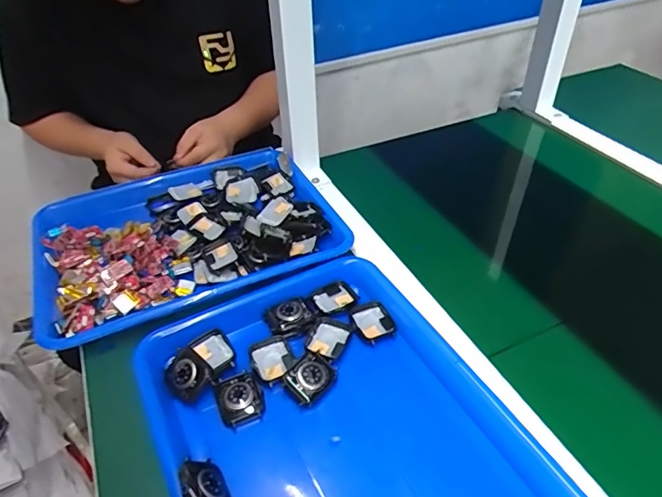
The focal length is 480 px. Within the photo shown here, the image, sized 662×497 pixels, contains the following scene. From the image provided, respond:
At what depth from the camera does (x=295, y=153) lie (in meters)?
0.668

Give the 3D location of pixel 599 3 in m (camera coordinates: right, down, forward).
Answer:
(0.861, -0.785, 1.532)

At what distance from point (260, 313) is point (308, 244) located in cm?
10.8

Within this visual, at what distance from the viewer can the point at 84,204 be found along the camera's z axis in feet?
1.945

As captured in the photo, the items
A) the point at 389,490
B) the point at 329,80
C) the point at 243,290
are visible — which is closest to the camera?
the point at 389,490

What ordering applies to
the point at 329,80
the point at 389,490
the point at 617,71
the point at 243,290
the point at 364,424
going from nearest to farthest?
the point at 389,490, the point at 364,424, the point at 243,290, the point at 617,71, the point at 329,80

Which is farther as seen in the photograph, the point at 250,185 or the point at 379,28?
the point at 379,28

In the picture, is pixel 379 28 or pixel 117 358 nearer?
pixel 117 358

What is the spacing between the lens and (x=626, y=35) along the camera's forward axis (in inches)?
64.33

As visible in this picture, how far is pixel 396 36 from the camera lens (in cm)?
133.6

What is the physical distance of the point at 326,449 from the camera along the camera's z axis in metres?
0.383

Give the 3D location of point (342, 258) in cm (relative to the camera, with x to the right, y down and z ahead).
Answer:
(1.3, 1.1, 51.0)

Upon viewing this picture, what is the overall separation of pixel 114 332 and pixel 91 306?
3.9 cm

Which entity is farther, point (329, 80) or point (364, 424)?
point (329, 80)

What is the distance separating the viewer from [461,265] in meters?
1.002

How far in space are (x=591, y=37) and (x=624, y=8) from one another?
118mm

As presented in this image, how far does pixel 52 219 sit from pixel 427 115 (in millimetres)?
1211

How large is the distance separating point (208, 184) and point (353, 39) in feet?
2.650

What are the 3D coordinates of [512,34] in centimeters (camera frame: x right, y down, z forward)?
(53.3, -62.9, 140.5)

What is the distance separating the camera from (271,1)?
53.8cm

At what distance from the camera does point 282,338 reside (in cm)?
45.1

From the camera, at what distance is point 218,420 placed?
0.404 meters

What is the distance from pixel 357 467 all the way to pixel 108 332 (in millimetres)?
264
